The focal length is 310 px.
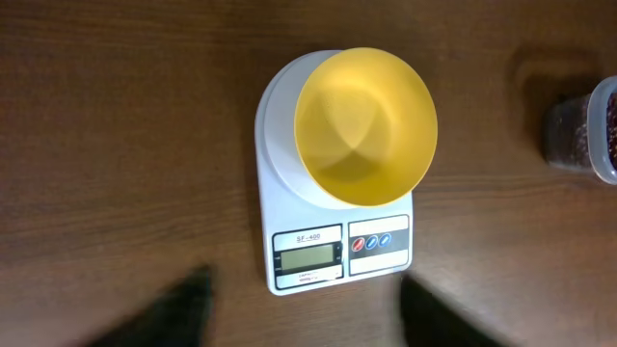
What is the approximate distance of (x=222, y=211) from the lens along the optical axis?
0.288m

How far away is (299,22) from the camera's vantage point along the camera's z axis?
1.004ft

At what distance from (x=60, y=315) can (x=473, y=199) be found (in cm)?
42.4

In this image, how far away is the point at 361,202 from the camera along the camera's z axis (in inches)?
9.46

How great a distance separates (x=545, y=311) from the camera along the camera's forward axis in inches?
16.03

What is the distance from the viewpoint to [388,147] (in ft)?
0.940

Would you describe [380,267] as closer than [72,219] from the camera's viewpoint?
No

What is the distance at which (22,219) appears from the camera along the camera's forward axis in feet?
0.803

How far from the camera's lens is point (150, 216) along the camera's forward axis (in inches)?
10.67

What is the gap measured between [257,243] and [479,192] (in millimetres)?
267

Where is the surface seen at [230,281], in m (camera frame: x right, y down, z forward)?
(-0.073, 0.101, 0.292)

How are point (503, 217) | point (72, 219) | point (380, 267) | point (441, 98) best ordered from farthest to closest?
point (503, 217) → point (441, 98) → point (380, 267) → point (72, 219)

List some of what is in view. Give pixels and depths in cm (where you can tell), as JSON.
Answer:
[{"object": "scale", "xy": [332, 255], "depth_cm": 30.0}, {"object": "clear container", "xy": [583, 135]}]

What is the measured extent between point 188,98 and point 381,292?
0.904 feet

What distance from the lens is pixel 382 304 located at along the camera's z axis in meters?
0.337

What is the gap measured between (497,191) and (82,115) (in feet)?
1.448

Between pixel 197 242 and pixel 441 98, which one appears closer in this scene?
pixel 197 242

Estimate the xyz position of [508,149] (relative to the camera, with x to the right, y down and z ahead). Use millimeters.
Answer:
(247, -30, 384)
